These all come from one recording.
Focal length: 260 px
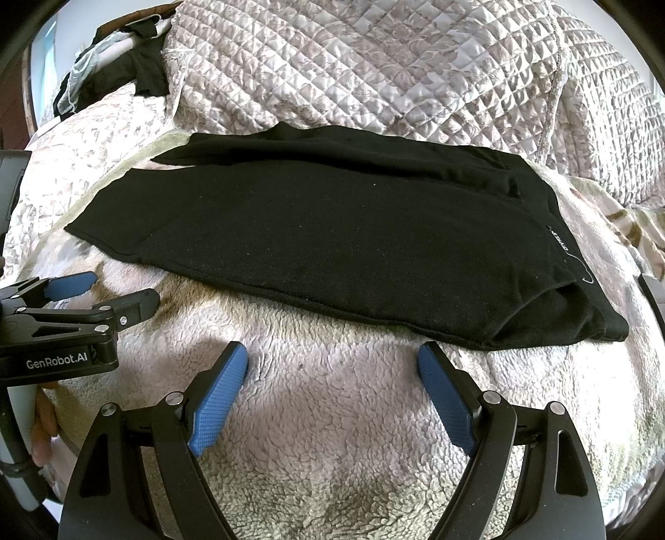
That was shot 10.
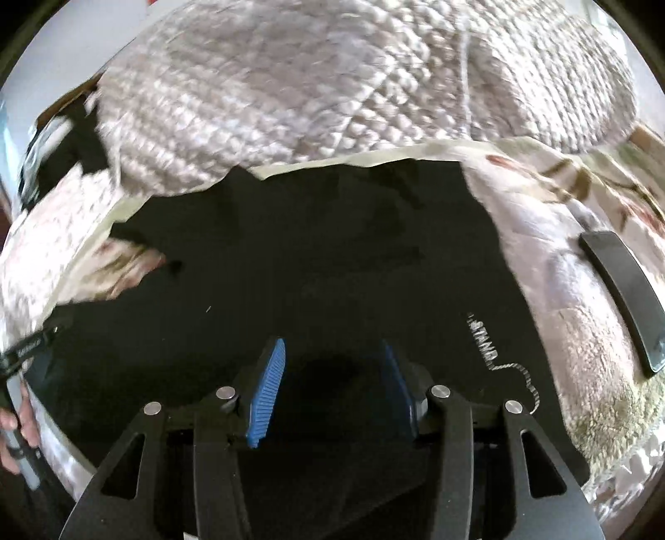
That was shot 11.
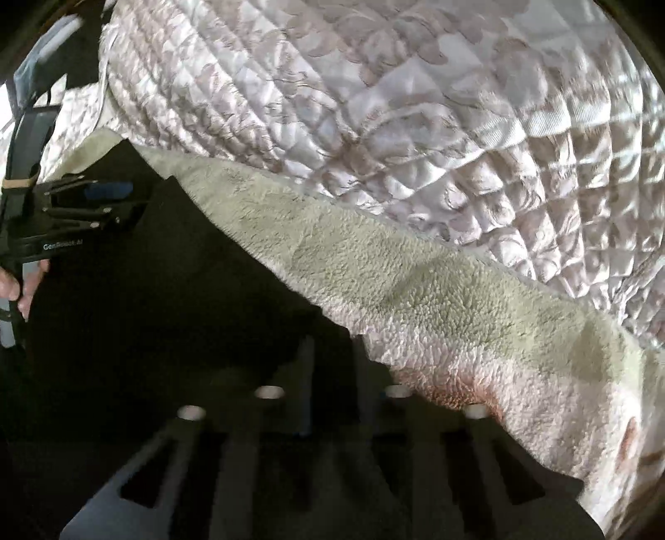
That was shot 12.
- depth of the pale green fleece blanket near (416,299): 0.137 m
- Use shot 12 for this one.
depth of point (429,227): 0.188 m
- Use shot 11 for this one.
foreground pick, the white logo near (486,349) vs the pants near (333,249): The white logo
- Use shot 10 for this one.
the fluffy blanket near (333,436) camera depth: 0.087 m
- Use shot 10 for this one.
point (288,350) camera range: 0.115 m
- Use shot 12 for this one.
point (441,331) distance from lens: 0.124 m
